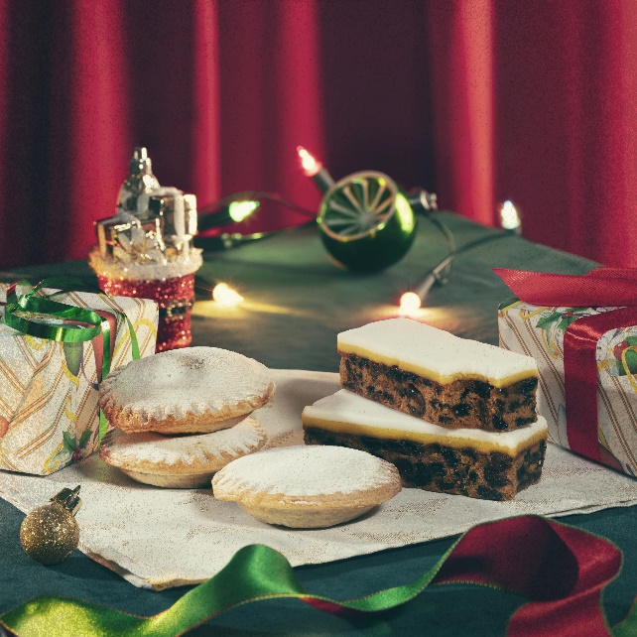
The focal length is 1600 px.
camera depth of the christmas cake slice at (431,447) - 607 mm
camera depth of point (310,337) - 831 mm
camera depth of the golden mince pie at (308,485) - 568 mm
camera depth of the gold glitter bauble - 553 mm
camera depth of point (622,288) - 644 mm
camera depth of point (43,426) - 627 mm
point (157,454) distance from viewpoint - 607 mm
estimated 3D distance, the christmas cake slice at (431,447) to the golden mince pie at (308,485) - 62 mm
